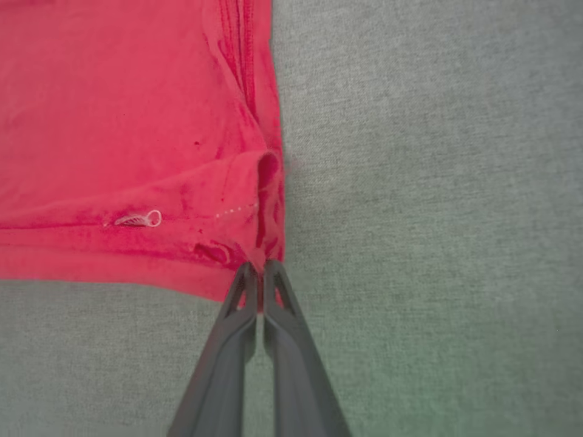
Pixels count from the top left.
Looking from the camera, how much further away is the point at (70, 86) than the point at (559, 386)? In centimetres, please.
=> Around 6.9cm deeper.
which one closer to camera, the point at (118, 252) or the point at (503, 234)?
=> the point at (503, 234)
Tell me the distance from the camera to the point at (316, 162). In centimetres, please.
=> I'd say 14.5cm.
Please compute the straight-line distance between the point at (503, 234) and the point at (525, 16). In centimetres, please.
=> Looks like 10.1cm.
